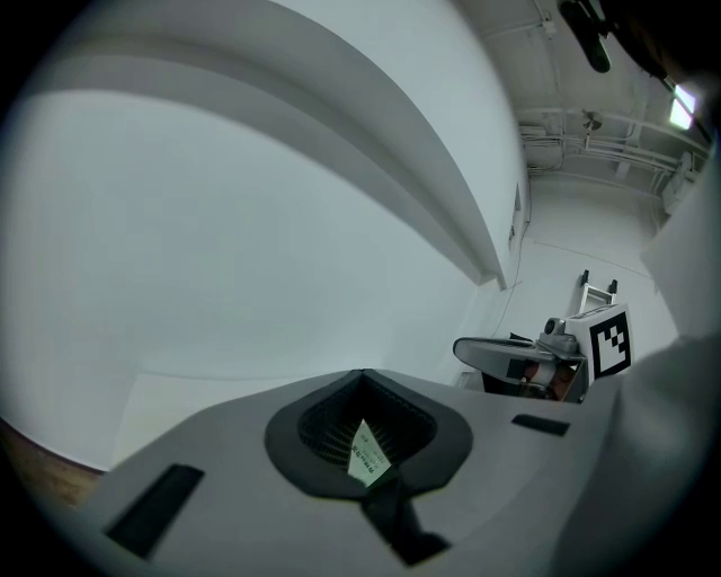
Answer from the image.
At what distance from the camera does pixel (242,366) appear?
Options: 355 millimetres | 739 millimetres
355 millimetres
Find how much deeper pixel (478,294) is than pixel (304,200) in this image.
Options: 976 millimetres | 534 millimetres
976 millimetres
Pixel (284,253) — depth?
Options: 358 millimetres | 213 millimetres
358 millimetres
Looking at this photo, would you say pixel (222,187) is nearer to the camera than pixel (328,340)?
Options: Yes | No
Yes
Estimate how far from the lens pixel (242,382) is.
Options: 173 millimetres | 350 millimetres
350 millimetres
